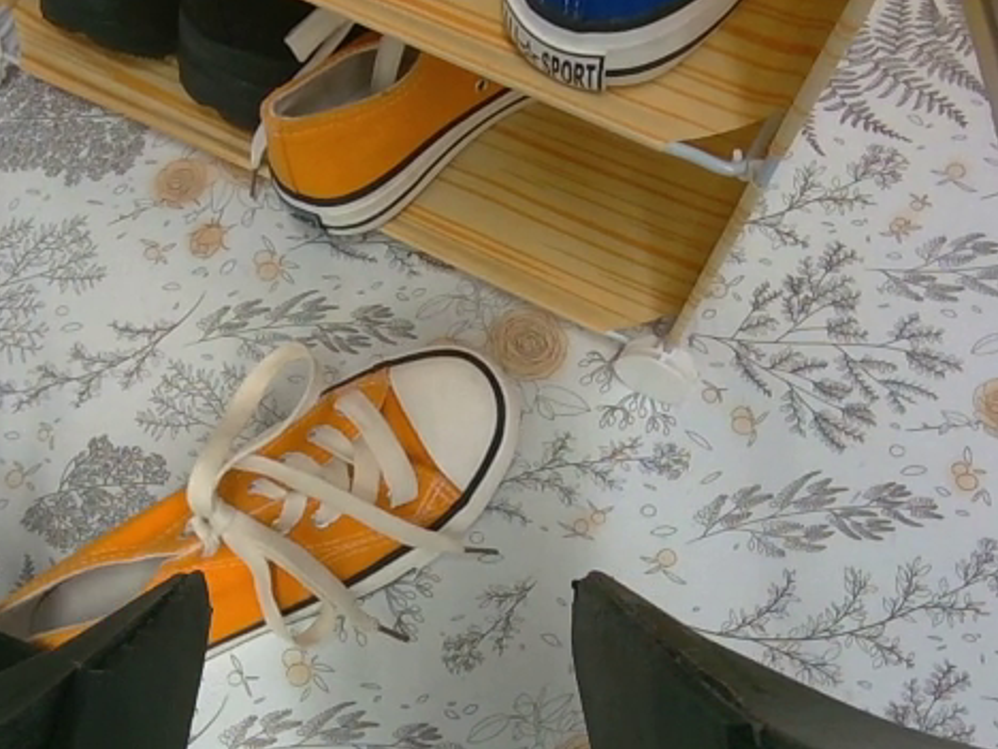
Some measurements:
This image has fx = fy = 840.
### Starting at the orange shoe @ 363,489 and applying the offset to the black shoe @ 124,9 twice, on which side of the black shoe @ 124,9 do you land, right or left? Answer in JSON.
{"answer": "left"}

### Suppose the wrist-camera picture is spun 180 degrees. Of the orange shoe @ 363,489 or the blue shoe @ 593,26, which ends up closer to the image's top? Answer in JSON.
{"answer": "the orange shoe"}

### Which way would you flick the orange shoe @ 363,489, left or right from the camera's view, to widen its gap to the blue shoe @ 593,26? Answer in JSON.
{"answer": "left"}

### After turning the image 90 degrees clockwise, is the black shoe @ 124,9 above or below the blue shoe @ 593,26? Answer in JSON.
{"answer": "above"}

